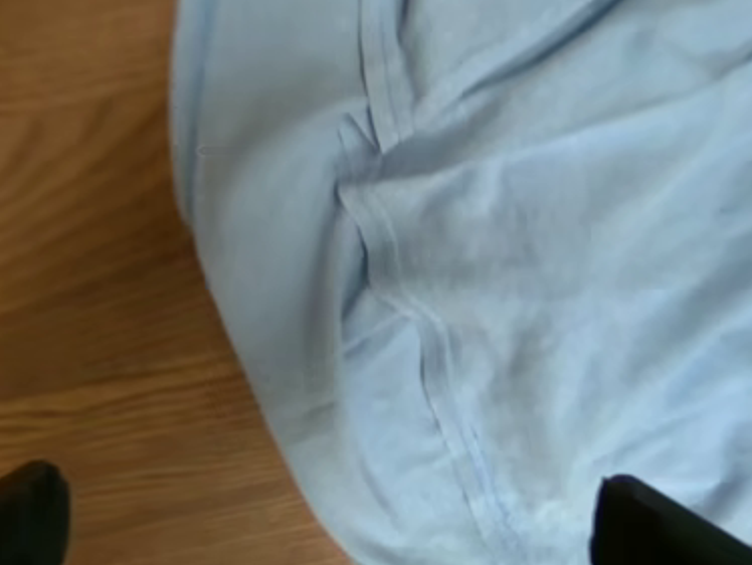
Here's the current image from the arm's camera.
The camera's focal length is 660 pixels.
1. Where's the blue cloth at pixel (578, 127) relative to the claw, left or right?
right
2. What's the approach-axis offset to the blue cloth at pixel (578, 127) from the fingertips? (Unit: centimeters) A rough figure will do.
22
